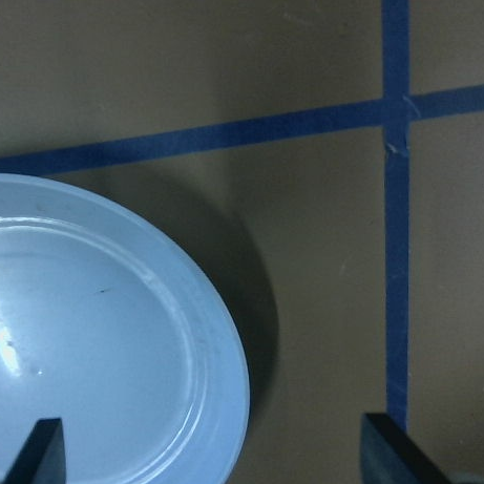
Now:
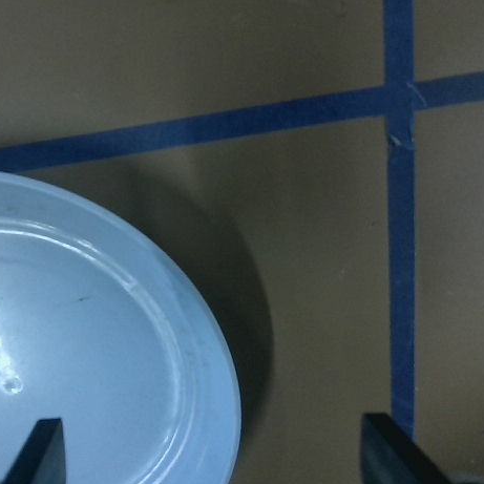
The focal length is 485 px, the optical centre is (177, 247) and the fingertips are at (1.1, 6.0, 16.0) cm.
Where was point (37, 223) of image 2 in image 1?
[64, 221]
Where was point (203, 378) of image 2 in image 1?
[214, 364]
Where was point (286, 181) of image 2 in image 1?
[292, 184]
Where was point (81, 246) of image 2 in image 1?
[103, 242]
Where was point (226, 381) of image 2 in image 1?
[236, 366]
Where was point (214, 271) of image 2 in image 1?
[225, 265]
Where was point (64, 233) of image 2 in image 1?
[88, 231]
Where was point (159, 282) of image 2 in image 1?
[175, 276]
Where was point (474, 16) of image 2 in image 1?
[464, 36]
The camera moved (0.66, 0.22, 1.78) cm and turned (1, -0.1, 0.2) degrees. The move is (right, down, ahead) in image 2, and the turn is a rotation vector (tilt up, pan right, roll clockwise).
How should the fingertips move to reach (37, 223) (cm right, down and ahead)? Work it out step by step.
Same point in image 1: (64, 221)
Lens distortion: small
With the camera's turn undone = (64, 221) rotated by (-1, 0.1, -0.2) degrees = (65, 230)
Disparity in x = 65 - 37 = 28 px
Pixels from centre = 65 - 177 = -112 px
Depth = (focal length · move right - pixels from centre · move ahead) / disparity = (485 · 0.66 - (-112) · 1.78) / 28 = (320.1 - (-199.36)) / 28 = 519.46 / 28 = 18.6 cm
Right of the camera = (x - centre x) · depth / focal length = (37 - 177) · 18.6 / 485 = -5.4 cm
Down from the camera = (y - centre y) · depth / focal length = (223 - 247) · 18.6 / 485 = -0.9 cm
Offset = (right, down, depth) - fingertips = (-5.4, -0.9, 18.6) - (1.1, 6.0, 16.0) = (-6.5, -6.9, 2.6) cm
Between the fingers? no
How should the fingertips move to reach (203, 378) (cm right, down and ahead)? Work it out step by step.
Same point in image 1: (214, 364)
Lens distortion: small
With the camera's turn undone = (214, 364) rotated by (-1, 0.1, -0.2) degrees = (215, 373)
Disparity in x = 215 - 203 = 12 px
Pixels from centre = 215 - 177 = 38 px
Depth = (focal length · move right - pixels from centre · move ahead) / disparity = (485 · 0.66 - 38 · 1.78) / 12 = (320.1 - 67.64) / 12 = 252.46 / 12 = 21.0 cm
Right of the camera = (x - centre x) · depth / focal length = (203 - 177) · 21.0 / 485 = 1.1 cm
Down from the camera = (y - centre y) · depth / focal length = (378 - 247) · 21.0 / 485 = 5.7 cm
Offset = (right, down, depth) - fingertips = (1.1, 5.7, 21.0) - (1.1, 6.0, 16.0) = (0.0, -0.3, 5.0) cm
Between the fingers? no
